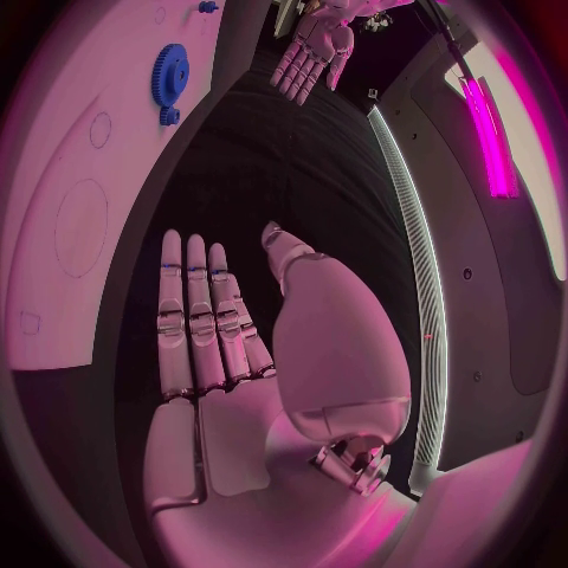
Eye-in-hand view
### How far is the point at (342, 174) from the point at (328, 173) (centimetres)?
16.4cm

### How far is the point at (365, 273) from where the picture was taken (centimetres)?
90.7cm

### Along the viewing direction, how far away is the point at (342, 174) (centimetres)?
102.9cm

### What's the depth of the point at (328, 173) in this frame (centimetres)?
95.4cm

